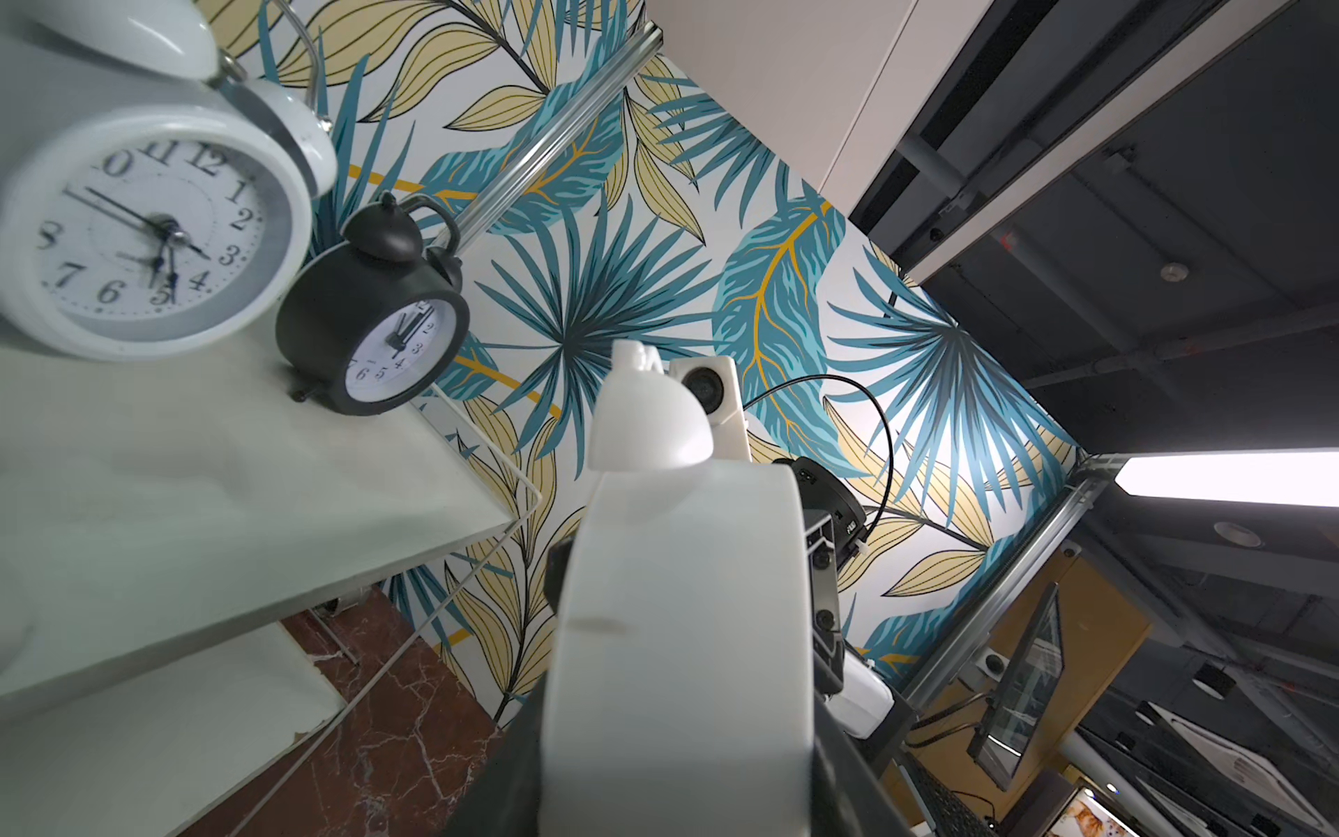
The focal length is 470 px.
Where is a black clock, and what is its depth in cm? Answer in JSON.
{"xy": [374, 312], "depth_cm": 22.9}
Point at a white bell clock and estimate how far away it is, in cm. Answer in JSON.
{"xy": [164, 176], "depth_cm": 13.2}
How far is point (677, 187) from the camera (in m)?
0.817
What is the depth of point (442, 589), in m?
0.770
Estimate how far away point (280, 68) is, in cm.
47.2
